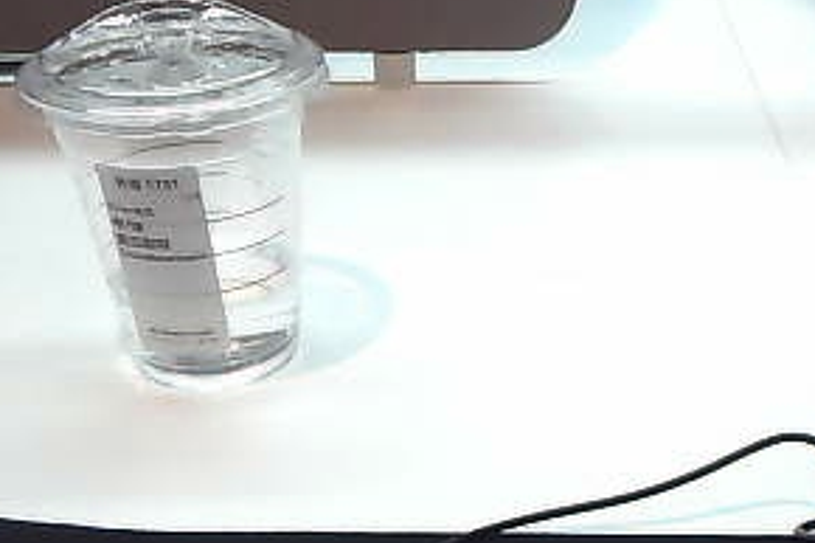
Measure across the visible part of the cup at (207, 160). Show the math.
Actual size ≈ 12.9 cm
Edges: (139, 2), (291, 356)
Apparent size = √((291 − 139)² + (356 − 2)²) = 385 px
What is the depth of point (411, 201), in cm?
58.5
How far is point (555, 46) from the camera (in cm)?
79.4
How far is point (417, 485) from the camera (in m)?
0.393
